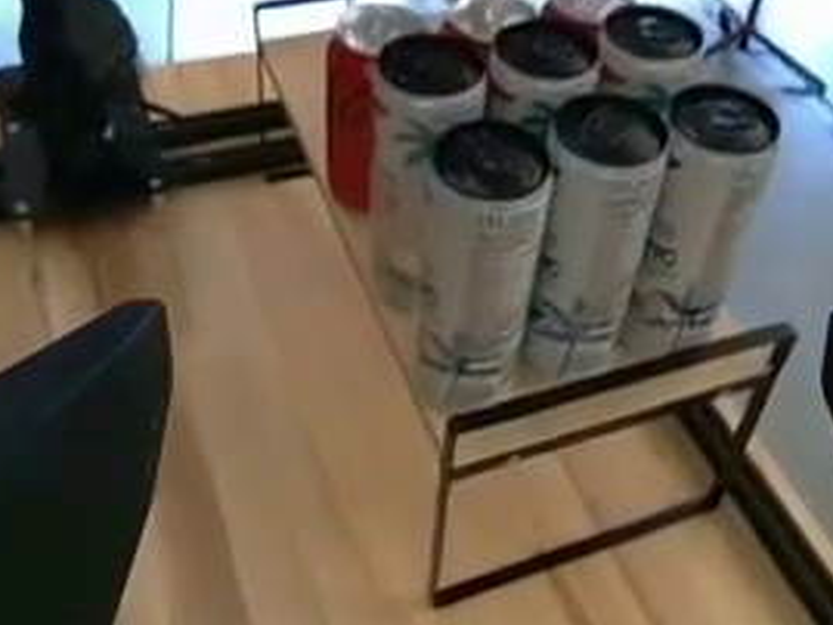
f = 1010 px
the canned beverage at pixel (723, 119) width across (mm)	44
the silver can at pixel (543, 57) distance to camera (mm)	518
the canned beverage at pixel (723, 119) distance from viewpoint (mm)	486
